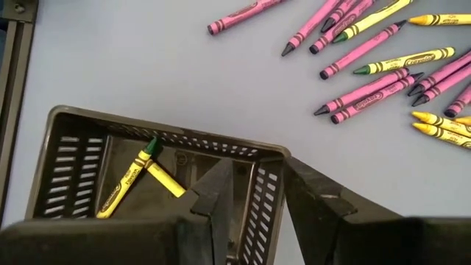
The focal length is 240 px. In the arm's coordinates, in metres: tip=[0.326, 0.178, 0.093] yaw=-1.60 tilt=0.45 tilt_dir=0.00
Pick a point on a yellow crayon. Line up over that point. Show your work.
Yellow crayon: pixel (436, 132)
Where the gripper would land: (247, 163)
Error right in the picture ≈ 0.164 m
Error up in the picture ≈ 0.028 m
Picture right, in the arm's axes = (cos(yaw), sin(yaw)) = (cos(-1.60), sin(-1.60)) = (-0.029, -1.000)
Picture up, in the arm's axes = (-sin(yaw), cos(yaw)) = (1.000, -0.029)
Move = error right × picture right + error up × picture up = 0.164 × (-0.029, -1.000) + 0.028 × (1.000, -0.029) = (0.023, -0.165) m
Goal = tip + move = (0.326, 0.178) + (0.023, -0.165) = (0.349, 0.013) m
Length of the move = √(0.023² + (-0.165)²) = 0.167 m
Lined up before moving (within 0.02 m)? 0.167 ≥ 0.02, so no
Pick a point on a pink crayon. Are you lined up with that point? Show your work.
Pink crayon: pixel (334, 68)
Where the gripper would land: (247, 163)
Error right in the picture ≈ 0.075 m
Error up in the picture ≈ 0.081 m
Picture right, in the arm's axes = (cos(yaw), sin(yaw)) = (cos(-1.60), sin(-1.60)) = (-0.029, -1.000)
Picture up, in the arm's axes = (-sin(yaw), cos(yaw)) = (1.000, -0.029)
Move = error right × picture right + error up × picture up = 0.075 × (-0.029, -1.000) + 0.081 × (1.000, -0.029) = (0.079, -0.077) m
Goal = tip + move = (0.326, 0.178) + (0.079, -0.077) = (0.405, 0.101) m
Length of the move = √(0.079² + (-0.077)²) = 0.110 m
Lined up (within 0.02 m)? 0.110 ≥ 0.02, so no
